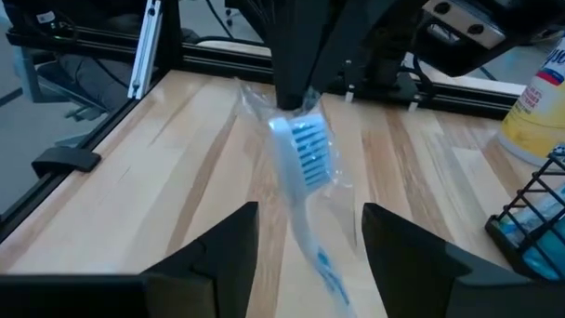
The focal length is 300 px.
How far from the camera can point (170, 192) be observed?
30.8cm

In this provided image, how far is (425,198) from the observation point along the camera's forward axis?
34.4 cm

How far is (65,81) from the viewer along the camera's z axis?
3.313 feet

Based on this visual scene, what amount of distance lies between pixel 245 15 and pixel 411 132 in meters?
0.307

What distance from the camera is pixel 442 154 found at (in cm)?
41.6

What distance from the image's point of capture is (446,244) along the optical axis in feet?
0.237

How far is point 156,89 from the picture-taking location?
0.464m

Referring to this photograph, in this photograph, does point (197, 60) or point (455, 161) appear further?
point (197, 60)

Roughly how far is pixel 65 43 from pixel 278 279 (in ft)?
1.876

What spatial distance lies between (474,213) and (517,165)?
0.476 ft

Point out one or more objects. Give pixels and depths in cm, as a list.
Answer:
- wrapped blue toothbrush [301,170]: 8.9 cm

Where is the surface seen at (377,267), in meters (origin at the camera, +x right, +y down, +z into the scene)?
(0.029, 0.033, 0.090)

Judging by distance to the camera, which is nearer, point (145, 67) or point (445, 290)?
point (445, 290)

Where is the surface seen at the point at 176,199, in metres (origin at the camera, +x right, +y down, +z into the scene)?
(-0.107, 0.041, 0.302)

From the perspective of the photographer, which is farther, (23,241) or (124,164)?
(124,164)

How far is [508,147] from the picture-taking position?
17.21 inches

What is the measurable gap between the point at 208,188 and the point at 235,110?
0.528 ft

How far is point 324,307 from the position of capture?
0.235 m
